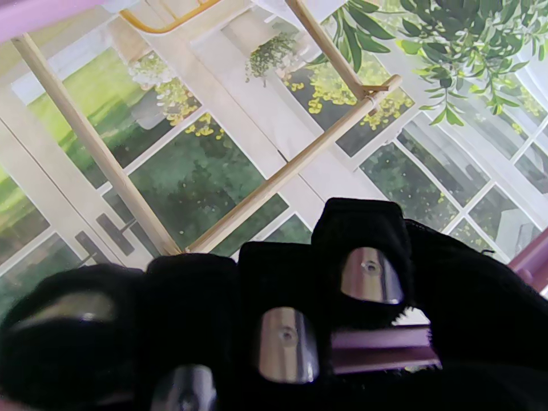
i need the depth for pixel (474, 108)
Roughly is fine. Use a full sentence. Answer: The distance between the lens and pixel (474, 108) is 59 cm.
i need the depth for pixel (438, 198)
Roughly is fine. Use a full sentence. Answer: The distance between the lens and pixel (438, 198) is 54 cm.
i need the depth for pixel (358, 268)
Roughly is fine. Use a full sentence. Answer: The distance between the lens and pixel (358, 268) is 8 cm.
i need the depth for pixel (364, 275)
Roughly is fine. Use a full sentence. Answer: The distance between the lens and pixel (364, 275) is 8 cm.
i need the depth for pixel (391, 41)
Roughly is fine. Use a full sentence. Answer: The distance between the lens and pixel (391, 41) is 59 cm.
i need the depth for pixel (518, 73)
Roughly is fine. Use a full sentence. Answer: The distance between the lens and pixel (518, 73) is 62 cm.
